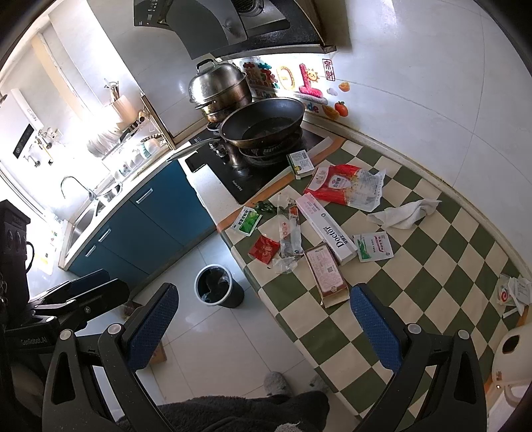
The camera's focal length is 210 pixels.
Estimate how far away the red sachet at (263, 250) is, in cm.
52.5
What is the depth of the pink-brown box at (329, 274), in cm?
46.2
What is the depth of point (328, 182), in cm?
57.7
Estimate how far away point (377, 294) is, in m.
0.376
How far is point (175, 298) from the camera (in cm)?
10.4
